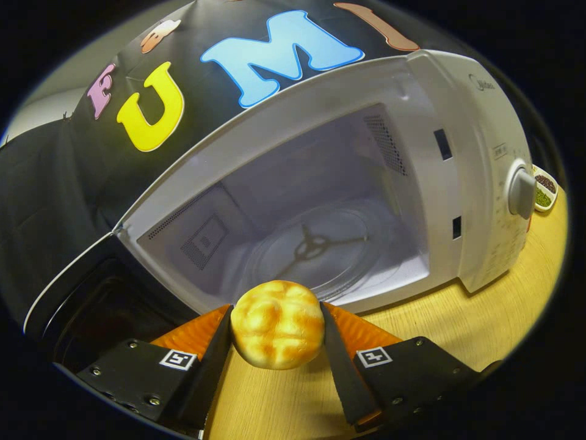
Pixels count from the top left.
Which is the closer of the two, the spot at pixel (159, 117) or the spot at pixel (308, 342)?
spot at pixel (308, 342)
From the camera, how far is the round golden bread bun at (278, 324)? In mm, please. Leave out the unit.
101
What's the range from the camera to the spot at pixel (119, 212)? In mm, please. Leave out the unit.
574
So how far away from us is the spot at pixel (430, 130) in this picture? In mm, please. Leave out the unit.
86
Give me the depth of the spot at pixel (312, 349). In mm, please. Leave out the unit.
94
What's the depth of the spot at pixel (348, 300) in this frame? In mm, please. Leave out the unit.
183
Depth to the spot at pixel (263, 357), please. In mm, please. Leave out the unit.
87
